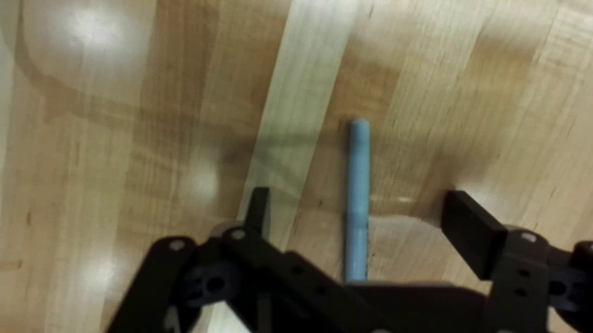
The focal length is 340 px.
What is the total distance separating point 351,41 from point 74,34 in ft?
0.382

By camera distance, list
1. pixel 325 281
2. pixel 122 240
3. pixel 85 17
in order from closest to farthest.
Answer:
pixel 325 281 → pixel 85 17 → pixel 122 240

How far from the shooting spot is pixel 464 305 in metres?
0.087

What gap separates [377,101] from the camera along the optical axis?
152mm

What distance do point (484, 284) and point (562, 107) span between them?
0.303 feet

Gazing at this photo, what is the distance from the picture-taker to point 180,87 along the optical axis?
0.488 ft

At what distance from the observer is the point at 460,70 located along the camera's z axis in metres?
0.150

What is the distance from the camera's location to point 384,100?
0.499 feet

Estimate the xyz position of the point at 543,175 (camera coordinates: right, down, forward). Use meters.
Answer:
(0.115, 0.004, 0.160)

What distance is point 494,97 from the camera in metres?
0.152

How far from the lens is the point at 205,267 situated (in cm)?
10.8

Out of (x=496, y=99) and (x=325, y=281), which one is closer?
(x=325, y=281)

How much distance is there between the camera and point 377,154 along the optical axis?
0.517 ft

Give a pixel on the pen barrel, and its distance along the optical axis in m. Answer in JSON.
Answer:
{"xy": [358, 171], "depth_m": 0.153}

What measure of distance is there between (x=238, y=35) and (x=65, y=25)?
72mm

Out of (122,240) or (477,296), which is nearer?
(477,296)

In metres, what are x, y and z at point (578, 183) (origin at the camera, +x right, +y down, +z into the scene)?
(0.132, 0.008, 0.160)

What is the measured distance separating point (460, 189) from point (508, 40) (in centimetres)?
6.9
